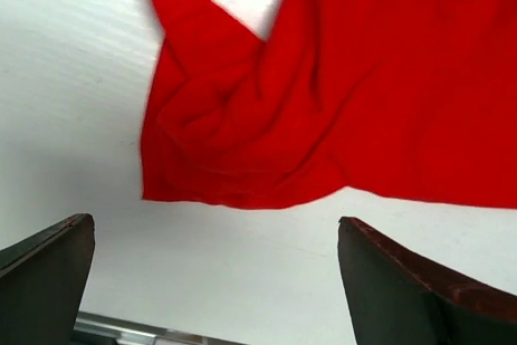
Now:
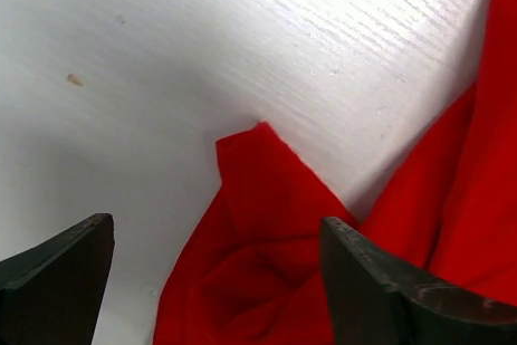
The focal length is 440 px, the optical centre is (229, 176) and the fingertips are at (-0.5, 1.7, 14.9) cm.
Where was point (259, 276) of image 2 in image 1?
[207, 97]
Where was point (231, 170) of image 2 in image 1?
[167, 17]
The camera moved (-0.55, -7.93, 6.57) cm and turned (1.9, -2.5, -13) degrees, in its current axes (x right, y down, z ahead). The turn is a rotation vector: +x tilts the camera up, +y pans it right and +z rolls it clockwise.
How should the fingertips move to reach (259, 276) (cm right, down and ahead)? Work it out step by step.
In image 1: (207, 97)
Lens distortion: small
Without the rotation = (207, 97) rotated by (-1.9, 2.5, 13) degrees = (243, 111)
Parallax in y = 111 - 276 = -165 px
Pixels from centre = 111 - 176 = -65 px
Depth = (focal length × move down - pixels from centre × move ahead) / parallax = (440 × (-7.93) - (-65) × 6.57) / (-165) = (-3489.2 - (-427.05)) / (-165) = -3062.15 / (-165) = 18.6 cm
Right of the camera = (x - centre x) × depth / focal length = (259 - 229) × 18.6 / 440 = 1.3 cm
Down from the camera = (y - centre y) × depth / focal length = (276 - 176) × 18.6 / 440 = 4.2 cm
From the fingertips = (right, down, depth) - fingertips = (1.3, 4.2, 18.6) - (-0.5, 1.7, 14.9) = (1.8, 2.5, 3.7) cm
Would closing now pinch that exact spot? no
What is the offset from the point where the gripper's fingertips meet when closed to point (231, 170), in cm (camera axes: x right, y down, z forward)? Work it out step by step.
In image 1: (167, 17)
Lens distortion: small
Without the rotation = (167, 17) rotated by (-1.9, 2.5, 13) degrees = (222, 26)
Parallax in y = 26 - 170 = -144 px
Pixels from centre = 26 - 176 = -150 px
Depth = (focal length × move down - pixels from centre × move ahead) / parallax = (440 × (-7.93) - (-150) × 6.57) / (-144) = (-3489.2 - (-985.5)) / (-144) = -2503.7 / (-144) = 17.4 cm
Right of the camera = (x - centre x) × depth / focal length = (231 - 229) × 17.4 / 440 = 0.1 cm
Down from the camera = (y - centre y) × depth / focal length = (170 - 176) × 17.4 / 440 = -0.2 cm
From the fingertips = (right, down, depth) - fingertips = (0.1, -0.2, 17.4) - (-0.5, 1.7, 14.9) = (0.6, -1.9, 2.5) cm
Would closing now pinch that exact spot? no
